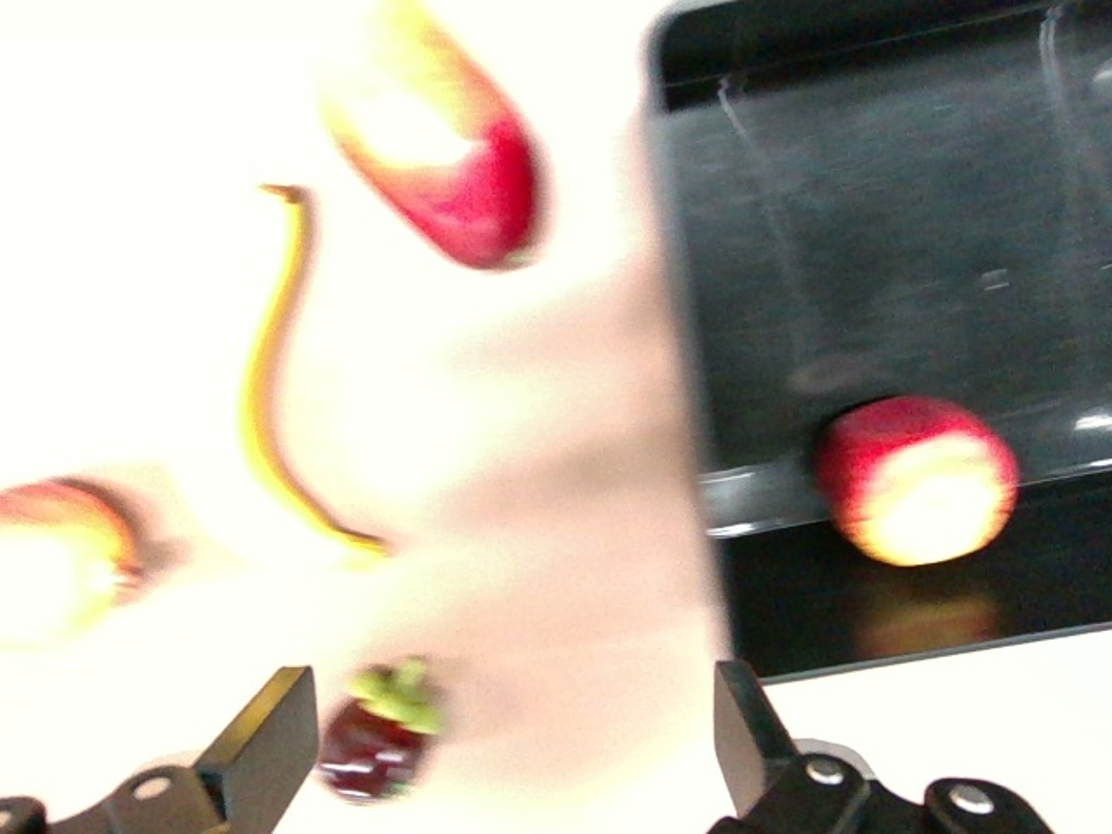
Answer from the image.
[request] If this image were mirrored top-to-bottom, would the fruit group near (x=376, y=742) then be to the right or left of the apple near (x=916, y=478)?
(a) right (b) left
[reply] b
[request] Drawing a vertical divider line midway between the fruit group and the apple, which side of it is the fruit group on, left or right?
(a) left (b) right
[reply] a
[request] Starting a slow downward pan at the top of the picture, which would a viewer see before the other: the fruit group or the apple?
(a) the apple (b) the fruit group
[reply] a
